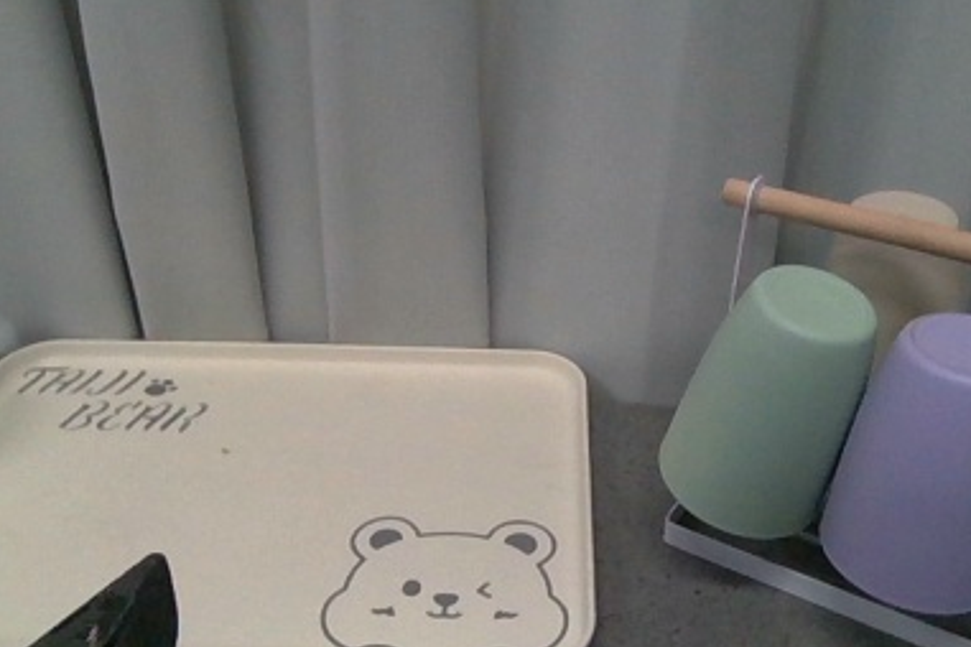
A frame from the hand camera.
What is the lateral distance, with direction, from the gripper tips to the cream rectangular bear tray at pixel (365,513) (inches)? Best guess: 2.9 inches left.
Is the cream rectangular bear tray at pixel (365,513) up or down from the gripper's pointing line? Go down.
